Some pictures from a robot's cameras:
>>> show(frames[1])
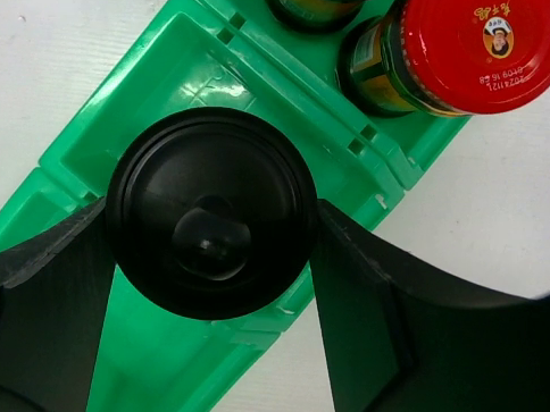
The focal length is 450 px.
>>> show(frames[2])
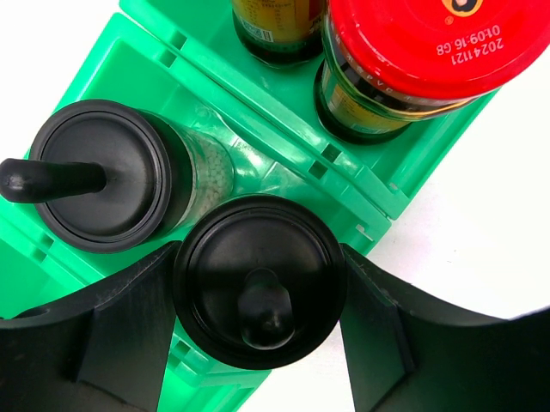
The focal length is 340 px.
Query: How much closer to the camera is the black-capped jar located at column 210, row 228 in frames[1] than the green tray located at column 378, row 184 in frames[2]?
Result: 0.075 m
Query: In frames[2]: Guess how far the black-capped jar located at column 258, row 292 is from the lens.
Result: about 0.092 m
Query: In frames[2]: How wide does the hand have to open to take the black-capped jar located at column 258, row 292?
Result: about 0.061 m
